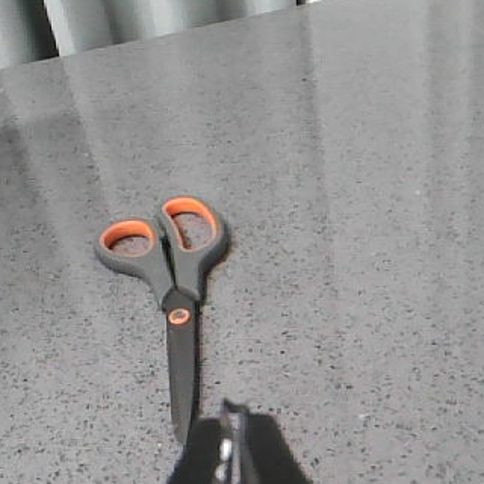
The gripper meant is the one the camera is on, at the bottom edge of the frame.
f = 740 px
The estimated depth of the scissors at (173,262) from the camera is 42.8 cm.
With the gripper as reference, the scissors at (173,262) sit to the left.
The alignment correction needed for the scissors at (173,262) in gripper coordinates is 3.2 cm to the left and 7.6 cm down.
